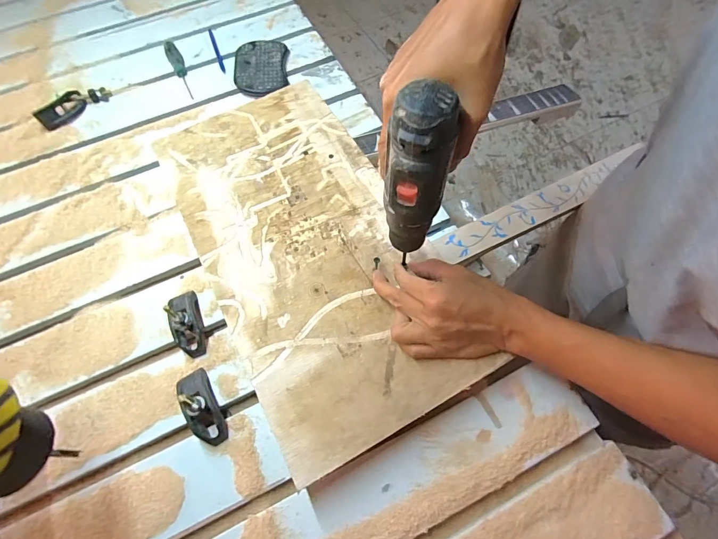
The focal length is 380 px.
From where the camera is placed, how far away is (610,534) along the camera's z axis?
0.371 metres

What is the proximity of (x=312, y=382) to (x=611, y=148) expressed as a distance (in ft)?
5.751

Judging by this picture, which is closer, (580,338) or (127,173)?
(580,338)

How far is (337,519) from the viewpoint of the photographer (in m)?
0.388

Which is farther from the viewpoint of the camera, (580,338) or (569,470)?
(569,470)

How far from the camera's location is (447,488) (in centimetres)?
39.5

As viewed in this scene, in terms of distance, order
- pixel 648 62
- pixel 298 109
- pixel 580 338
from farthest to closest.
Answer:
pixel 648 62, pixel 298 109, pixel 580 338

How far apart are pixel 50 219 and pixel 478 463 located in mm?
669

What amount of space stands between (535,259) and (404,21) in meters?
1.838

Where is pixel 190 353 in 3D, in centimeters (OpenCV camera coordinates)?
(-20.6, 10.2, 46.1)

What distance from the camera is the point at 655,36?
6.073 feet

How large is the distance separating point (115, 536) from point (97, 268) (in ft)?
1.079

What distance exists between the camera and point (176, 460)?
0.415m

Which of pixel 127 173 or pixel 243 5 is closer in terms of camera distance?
pixel 127 173

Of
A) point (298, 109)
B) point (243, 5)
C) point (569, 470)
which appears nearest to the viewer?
point (569, 470)

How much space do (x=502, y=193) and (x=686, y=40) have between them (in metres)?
1.240

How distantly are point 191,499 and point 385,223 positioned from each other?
37.8 cm

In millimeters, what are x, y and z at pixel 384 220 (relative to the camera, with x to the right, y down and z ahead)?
(32, -64, 487)

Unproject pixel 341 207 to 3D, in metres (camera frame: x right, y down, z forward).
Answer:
(-0.023, -0.082, 0.498)

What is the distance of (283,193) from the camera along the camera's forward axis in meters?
0.510

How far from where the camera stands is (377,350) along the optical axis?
0.415 metres

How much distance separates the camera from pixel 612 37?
190.1 cm

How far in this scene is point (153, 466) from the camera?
41.3cm
